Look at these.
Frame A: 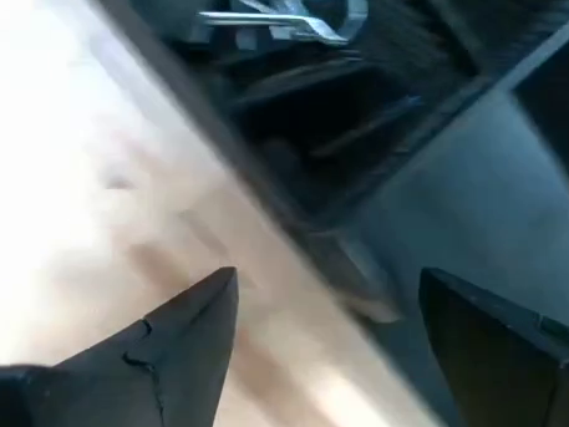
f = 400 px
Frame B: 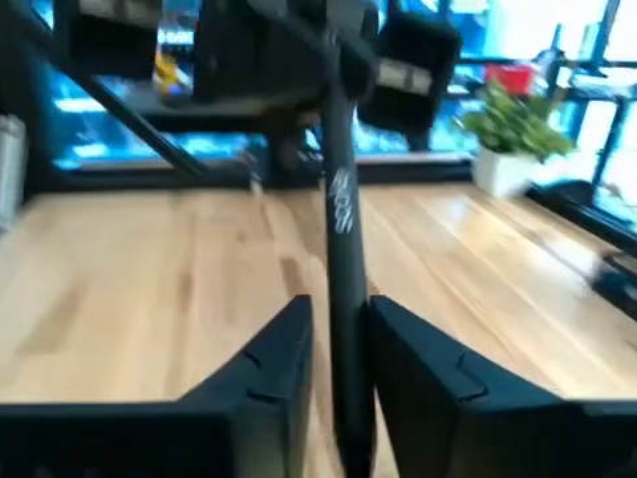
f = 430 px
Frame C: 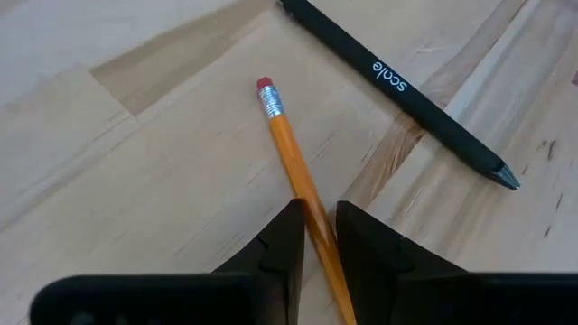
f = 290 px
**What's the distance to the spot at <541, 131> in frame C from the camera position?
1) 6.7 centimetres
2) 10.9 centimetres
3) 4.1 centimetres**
2

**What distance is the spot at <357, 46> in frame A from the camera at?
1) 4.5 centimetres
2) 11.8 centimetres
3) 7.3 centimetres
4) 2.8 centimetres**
2

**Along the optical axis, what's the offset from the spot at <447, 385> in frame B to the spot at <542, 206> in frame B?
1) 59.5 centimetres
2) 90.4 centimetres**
1

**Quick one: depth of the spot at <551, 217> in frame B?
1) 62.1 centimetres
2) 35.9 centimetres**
1

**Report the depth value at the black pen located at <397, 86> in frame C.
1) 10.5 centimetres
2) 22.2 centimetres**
1

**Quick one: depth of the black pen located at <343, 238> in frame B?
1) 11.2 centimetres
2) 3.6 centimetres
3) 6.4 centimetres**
1

